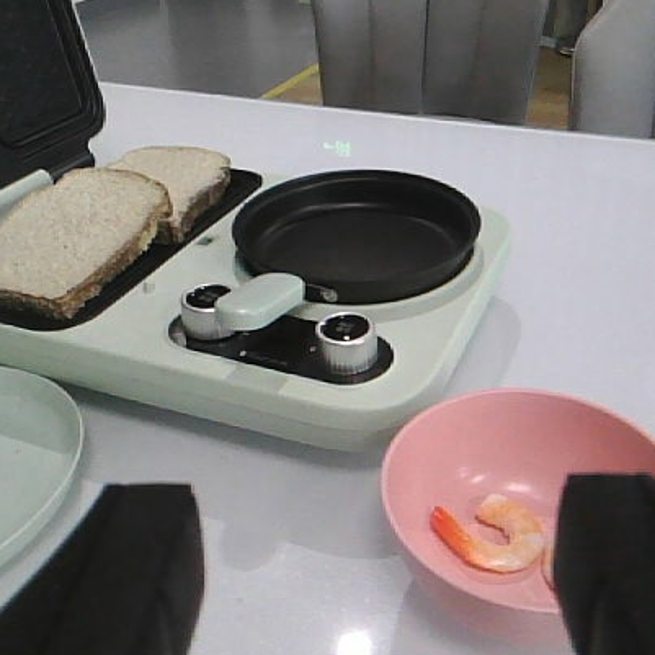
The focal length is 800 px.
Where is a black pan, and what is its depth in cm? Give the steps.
Position in the image: (369, 237)
Endpoints: (234, 236), (476, 236)
Size in pixels = 476 - 234 = 242 px
True size: about 15.7 cm
Distance from the camera = focal length * true size / size in pixels = 800 * 15.7 / 242 = 51.9 cm
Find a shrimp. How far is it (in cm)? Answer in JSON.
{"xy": [500, 512], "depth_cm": 39.4}
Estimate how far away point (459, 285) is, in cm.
49.5
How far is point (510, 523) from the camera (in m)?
0.389
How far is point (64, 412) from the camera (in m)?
0.468
